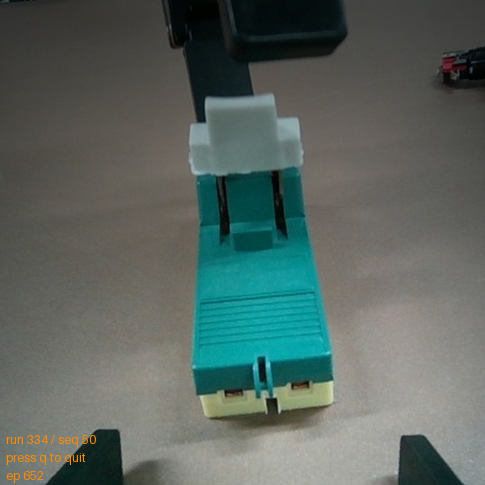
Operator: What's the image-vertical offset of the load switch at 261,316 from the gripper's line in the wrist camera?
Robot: Should be 50 millimetres up.
